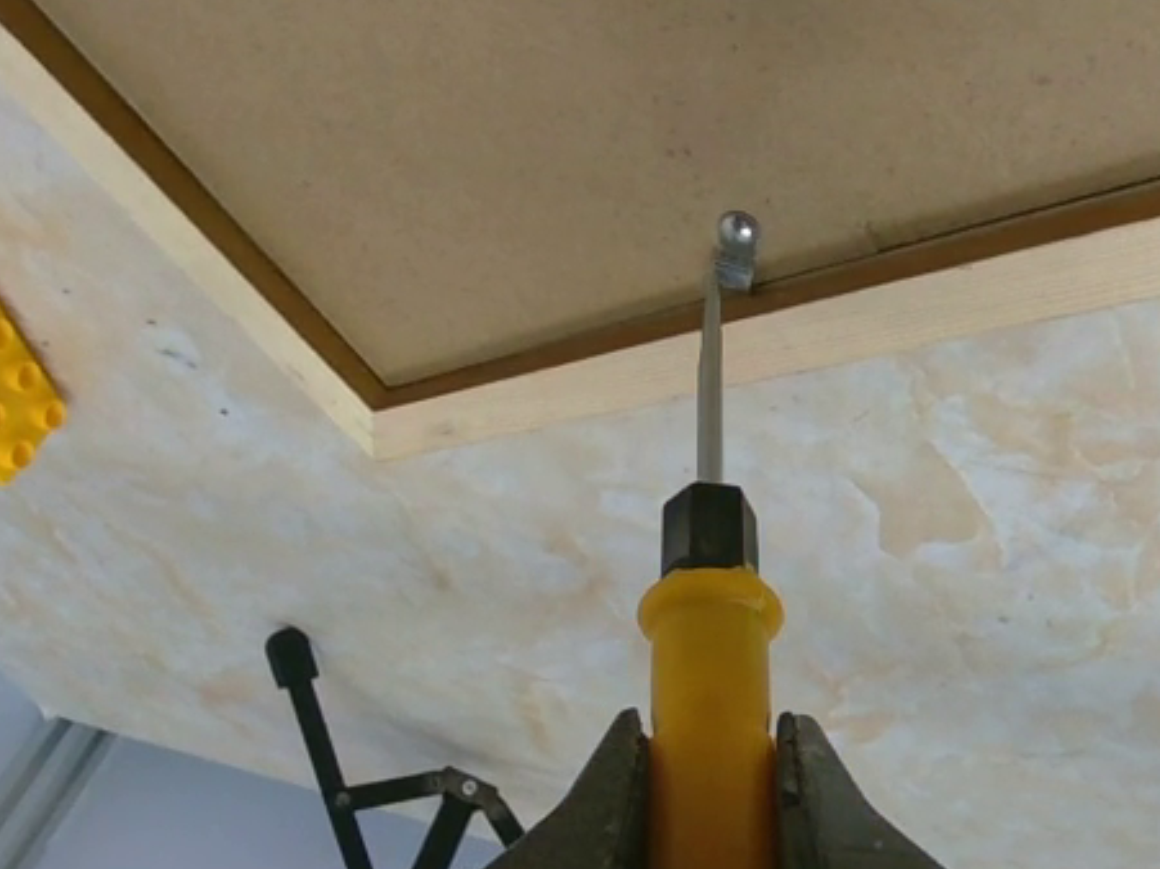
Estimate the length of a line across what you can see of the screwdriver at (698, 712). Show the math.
Physical size ≈ 1.4 cm
Opposite edges: (652, 712), (770, 712)
Size in the image = 770 - 652 = 118 px
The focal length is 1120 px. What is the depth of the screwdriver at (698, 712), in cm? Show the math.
Distance from the camera = focal length · physical size / size in the image = 1120 · 1.4 / 118 = 13.3 cm
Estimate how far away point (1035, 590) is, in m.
0.275
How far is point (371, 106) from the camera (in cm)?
20.1
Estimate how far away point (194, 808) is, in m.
0.648
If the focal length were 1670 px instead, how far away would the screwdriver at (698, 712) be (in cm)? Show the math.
Distance from the camera = focal length · physical size / size in the image = 1670 · 1.4 / 118 = 19.8 cm
